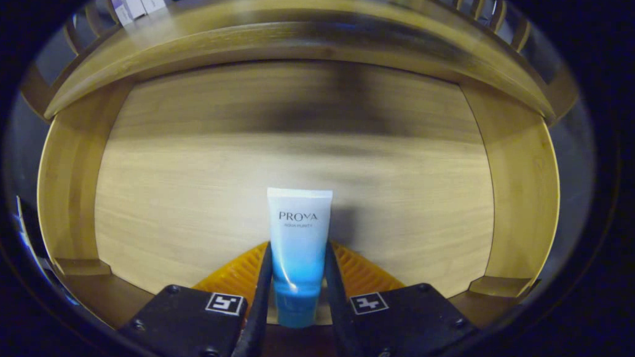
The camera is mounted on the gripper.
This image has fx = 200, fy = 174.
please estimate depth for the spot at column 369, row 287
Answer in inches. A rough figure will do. 3 inches
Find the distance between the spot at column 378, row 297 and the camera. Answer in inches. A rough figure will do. 3 inches
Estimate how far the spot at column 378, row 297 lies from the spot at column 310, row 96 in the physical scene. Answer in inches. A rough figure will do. 7 inches
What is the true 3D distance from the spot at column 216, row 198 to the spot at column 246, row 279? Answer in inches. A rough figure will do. 3 inches
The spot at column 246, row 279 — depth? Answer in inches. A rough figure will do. 4 inches
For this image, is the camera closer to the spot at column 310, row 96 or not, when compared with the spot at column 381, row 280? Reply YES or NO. NO
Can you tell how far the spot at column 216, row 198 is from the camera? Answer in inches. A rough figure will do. 6 inches
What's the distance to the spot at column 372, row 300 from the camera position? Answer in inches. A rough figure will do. 3 inches
